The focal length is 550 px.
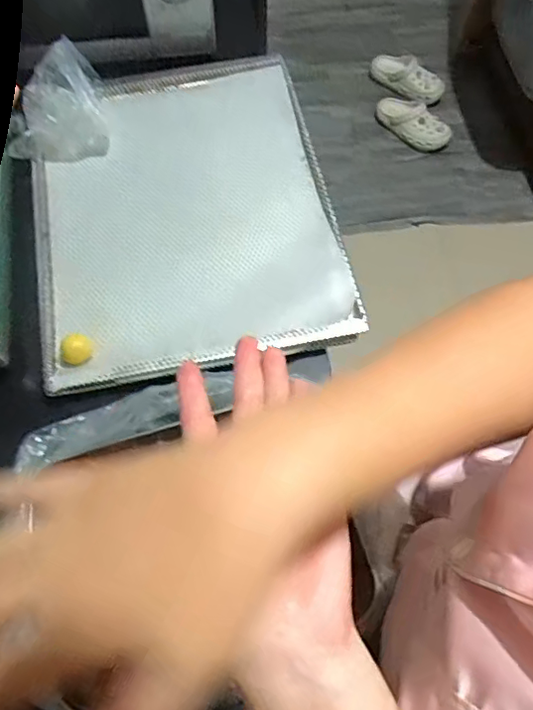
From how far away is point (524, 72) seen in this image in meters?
1.423

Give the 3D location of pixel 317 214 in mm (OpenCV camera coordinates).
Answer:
(54, -151, 597)

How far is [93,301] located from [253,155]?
26.7 centimetres

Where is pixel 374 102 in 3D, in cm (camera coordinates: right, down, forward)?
(35.9, -83.8, 183.8)

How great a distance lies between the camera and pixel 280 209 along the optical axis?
2.031 ft

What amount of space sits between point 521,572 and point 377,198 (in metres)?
1.593

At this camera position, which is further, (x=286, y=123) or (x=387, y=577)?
(x=286, y=123)

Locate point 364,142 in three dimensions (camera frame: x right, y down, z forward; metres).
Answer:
(0.315, -0.684, 1.780)

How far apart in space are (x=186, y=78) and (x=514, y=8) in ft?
3.476

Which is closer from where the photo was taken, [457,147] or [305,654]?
[305,654]

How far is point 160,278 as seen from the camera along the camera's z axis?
23.09 inches

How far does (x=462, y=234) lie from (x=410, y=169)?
0.274 meters

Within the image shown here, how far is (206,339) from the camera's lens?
1.759 feet

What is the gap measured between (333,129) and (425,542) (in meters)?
1.637

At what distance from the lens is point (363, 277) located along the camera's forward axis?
5.440 ft

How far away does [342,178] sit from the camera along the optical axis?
1.724m

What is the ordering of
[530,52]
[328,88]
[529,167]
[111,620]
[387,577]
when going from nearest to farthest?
1. [111,620]
2. [387,577]
3. [530,52]
4. [529,167]
5. [328,88]

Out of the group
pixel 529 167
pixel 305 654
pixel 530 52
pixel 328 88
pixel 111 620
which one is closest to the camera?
pixel 111 620

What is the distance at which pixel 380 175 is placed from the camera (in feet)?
5.661

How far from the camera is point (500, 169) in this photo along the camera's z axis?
1.675 m

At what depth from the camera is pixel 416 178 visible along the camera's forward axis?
1689mm

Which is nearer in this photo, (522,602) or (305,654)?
(522,602)

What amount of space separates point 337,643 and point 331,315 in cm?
34.5
